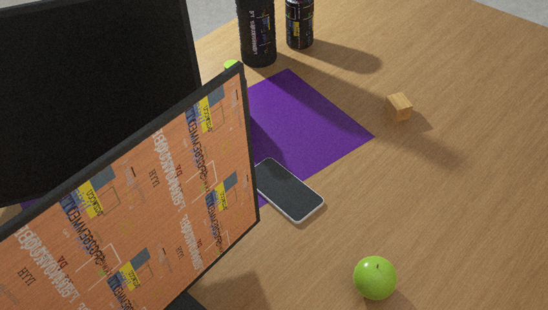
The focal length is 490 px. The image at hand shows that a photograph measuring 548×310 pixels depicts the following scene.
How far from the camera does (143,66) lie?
68.4 cm

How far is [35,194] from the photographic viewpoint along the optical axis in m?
0.785

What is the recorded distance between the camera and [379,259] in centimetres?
75.4

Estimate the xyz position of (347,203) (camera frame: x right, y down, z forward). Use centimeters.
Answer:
(13.6, 9.0, 90.2)

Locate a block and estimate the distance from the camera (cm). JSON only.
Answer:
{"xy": [398, 106], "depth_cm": 102.2}

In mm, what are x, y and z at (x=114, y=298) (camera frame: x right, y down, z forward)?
(-189, 170, 579)

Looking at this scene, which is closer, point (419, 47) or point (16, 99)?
point (16, 99)

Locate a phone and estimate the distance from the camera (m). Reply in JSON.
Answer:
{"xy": [286, 191], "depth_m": 0.916}

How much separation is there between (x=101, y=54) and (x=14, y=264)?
12.39 inches

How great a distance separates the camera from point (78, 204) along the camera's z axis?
0.464m

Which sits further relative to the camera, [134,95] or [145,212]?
[134,95]

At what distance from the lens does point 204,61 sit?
1.215 metres

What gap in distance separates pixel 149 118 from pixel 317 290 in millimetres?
380

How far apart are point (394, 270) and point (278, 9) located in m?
0.860

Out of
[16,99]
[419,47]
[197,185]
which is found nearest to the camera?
[197,185]

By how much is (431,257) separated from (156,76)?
1.740ft

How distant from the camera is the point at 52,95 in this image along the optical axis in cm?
67.1

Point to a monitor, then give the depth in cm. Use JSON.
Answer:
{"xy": [84, 83], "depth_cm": 67.4}

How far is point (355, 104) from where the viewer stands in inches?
42.64

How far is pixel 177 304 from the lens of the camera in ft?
2.530
